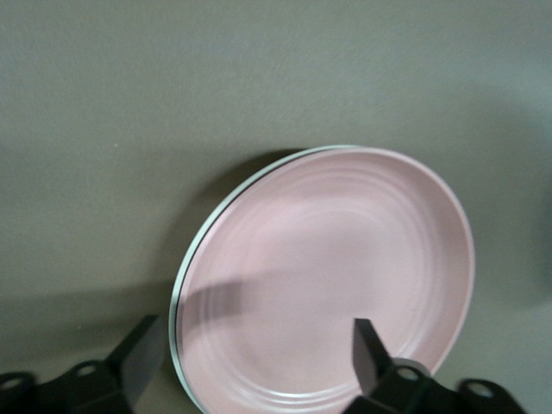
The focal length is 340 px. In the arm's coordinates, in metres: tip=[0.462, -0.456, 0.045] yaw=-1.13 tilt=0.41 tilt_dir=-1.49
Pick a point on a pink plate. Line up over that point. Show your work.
Pink plate: pixel (340, 235)
Where the gripper would land: (239, 306)
Gap right in the picture ≈ 0.067 m
Gap up in the picture ≈ 0.035 m
Picture right, in the arm's axes = (cos(yaw), sin(yaw)) = (cos(-1.13), sin(-1.13)) = (0.427, -0.904)
Picture up, in the arm's axes = (-sin(yaw), cos(yaw)) = (0.904, 0.427)
Move = gap right × picture right + gap up × picture up = 0.067 × (0.427, -0.904) + 0.035 × (0.904, 0.427) = (0.060, -0.046) m
Goal = tip + move = (0.462, -0.456) + (0.060, -0.046) = (0.522, -0.502) m
Distance to move = √(0.060² + (-0.046)²) = 0.076 m
Lined up already (within 0.02 m)? 0.076 ≥ 0.02, so no
